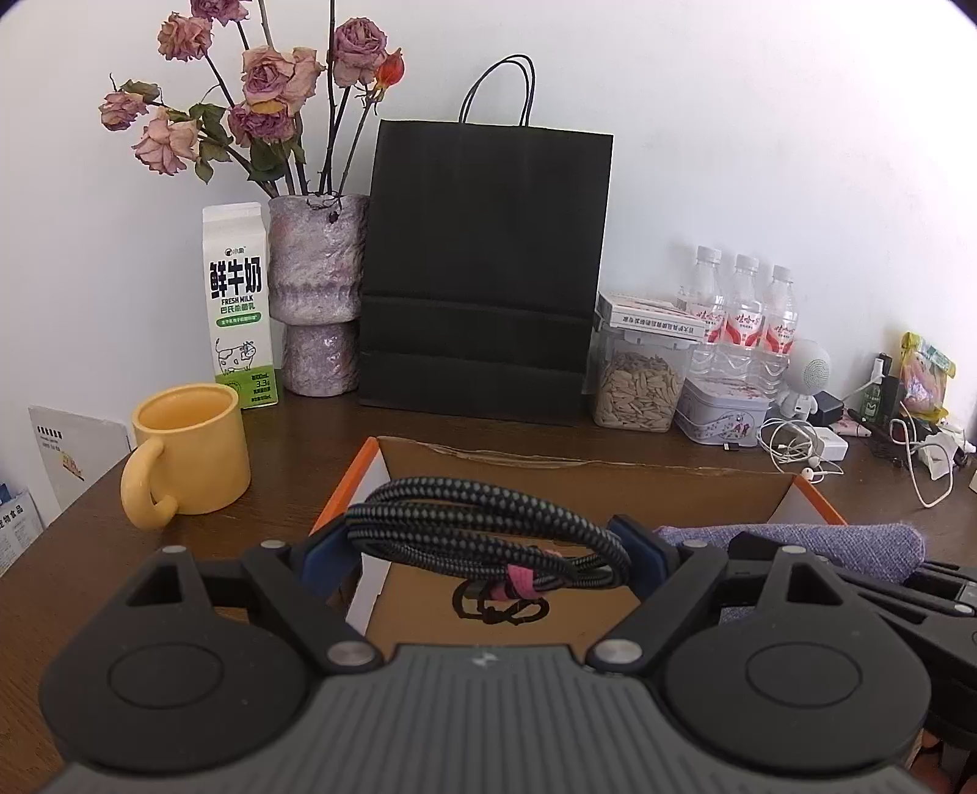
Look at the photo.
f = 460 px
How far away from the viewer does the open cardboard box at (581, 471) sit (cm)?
30.3
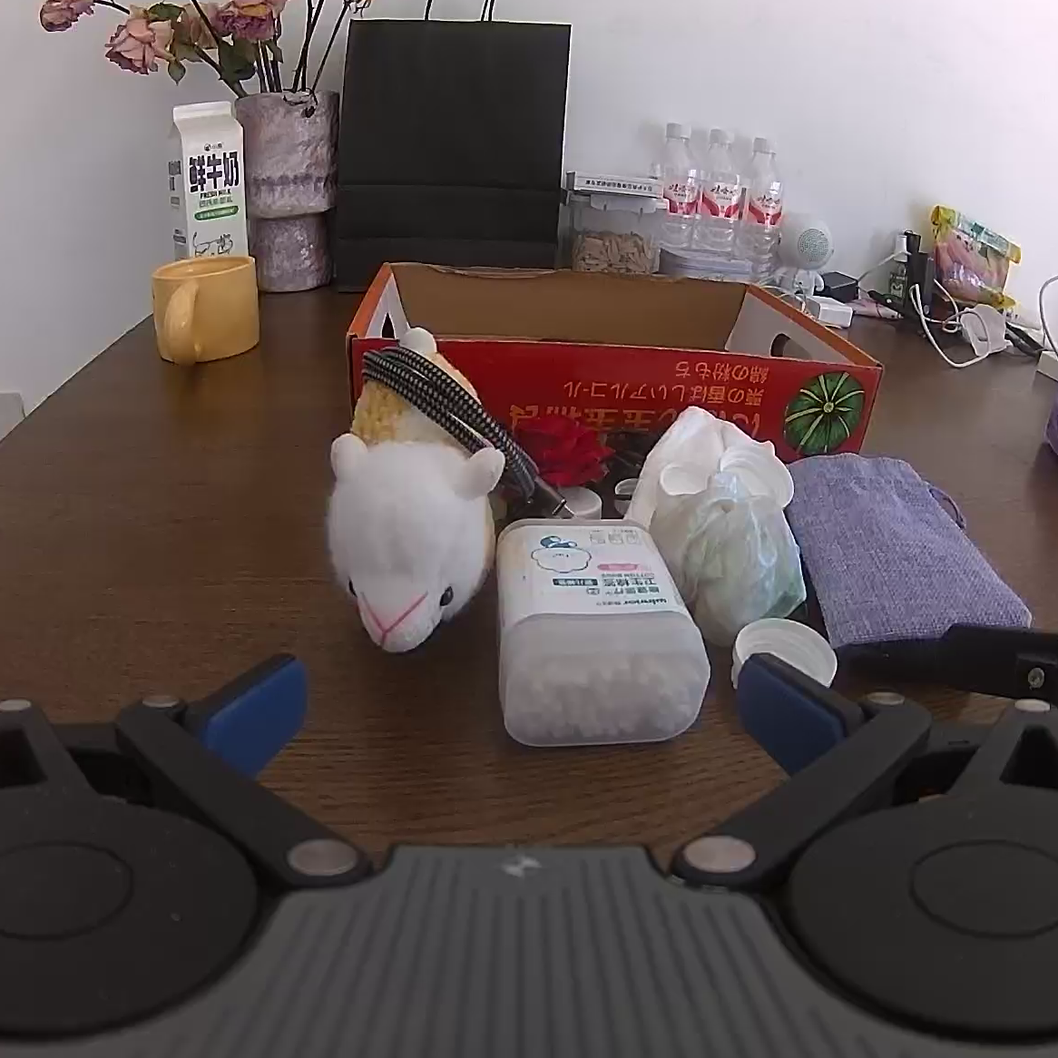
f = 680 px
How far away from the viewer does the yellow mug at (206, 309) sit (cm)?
50.0
